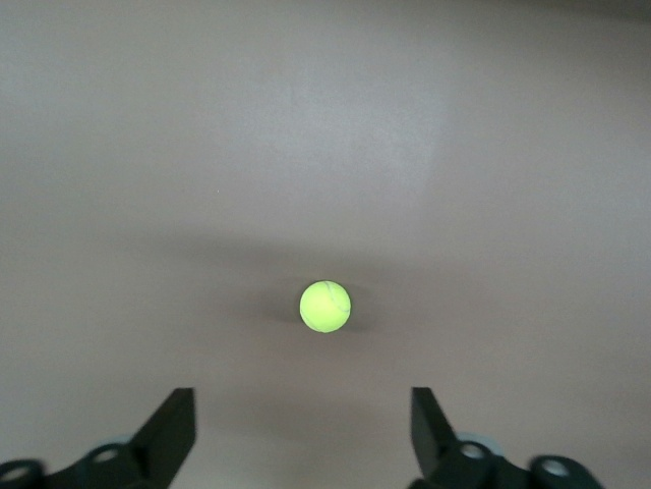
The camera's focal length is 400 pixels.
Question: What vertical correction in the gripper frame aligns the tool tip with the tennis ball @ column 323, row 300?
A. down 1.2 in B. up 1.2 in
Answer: A

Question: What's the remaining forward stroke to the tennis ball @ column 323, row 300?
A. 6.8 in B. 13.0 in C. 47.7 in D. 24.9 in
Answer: B

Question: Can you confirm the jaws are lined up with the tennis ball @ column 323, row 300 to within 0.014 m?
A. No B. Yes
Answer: A

